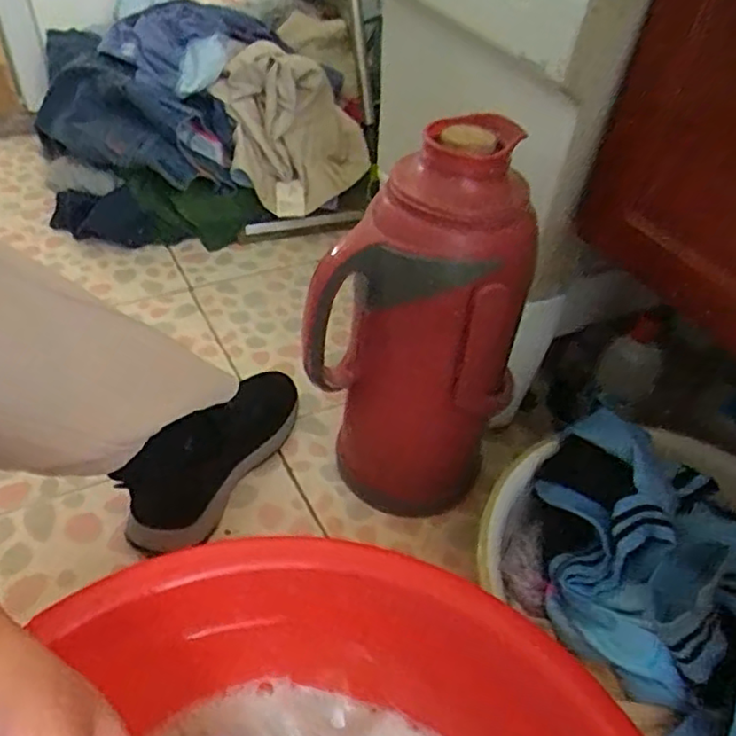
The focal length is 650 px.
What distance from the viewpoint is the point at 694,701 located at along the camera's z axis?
43.5 cm

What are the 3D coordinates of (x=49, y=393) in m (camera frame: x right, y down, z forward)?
(-0.220, 0.017, 0.452)

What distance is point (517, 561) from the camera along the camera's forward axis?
1.816ft

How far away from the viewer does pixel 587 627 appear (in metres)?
0.478

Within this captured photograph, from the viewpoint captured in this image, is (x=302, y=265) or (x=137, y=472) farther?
(x=302, y=265)

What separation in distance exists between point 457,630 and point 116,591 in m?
0.221

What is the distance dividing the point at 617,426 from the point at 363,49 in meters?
0.644

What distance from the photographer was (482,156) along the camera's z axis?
46.0 centimetres

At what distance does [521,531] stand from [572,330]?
0.249m

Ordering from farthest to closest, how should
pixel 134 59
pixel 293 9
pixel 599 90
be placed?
pixel 293 9 > pixel 134 59 > pixel 599 90

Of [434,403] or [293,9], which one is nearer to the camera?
[434,403]

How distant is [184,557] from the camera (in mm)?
439

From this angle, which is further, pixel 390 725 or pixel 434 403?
pixel 434 403

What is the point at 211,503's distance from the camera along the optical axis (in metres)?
0.622

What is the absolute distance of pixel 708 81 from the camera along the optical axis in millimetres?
544

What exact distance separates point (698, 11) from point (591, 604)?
432mm

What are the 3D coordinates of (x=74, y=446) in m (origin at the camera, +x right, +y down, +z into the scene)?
(-0.210, 0.056, 0.468)

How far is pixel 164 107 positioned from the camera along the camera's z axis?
85.2cm

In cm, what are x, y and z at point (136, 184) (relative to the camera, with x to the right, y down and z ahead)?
(-32.6, -25.8, 92.0)

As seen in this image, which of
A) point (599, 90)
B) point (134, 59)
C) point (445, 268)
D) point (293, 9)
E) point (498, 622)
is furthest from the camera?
point (293, 9)

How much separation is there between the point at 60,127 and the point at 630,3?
2.545ft

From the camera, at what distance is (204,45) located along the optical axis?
0.890 metres

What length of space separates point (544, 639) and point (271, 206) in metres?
0.704
